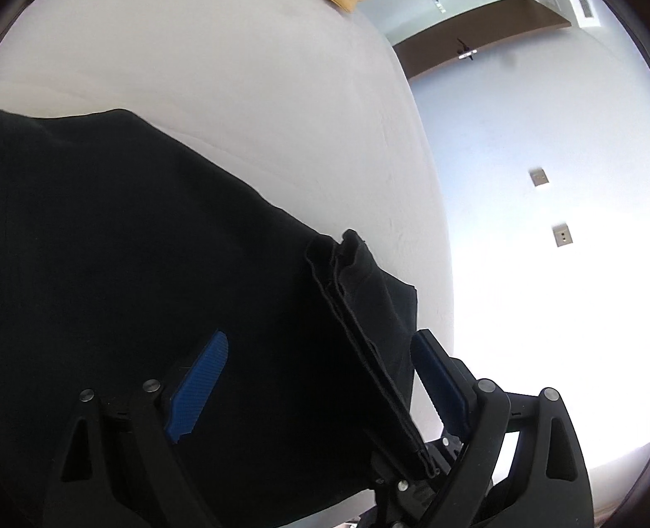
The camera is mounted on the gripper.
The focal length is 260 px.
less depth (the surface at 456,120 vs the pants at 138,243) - the pants at 138,243
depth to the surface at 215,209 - 0.172 m
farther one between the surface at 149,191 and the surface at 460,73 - the surface at 460,73
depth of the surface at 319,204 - 0.281 m
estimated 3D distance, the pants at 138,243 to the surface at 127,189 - 0.038 m
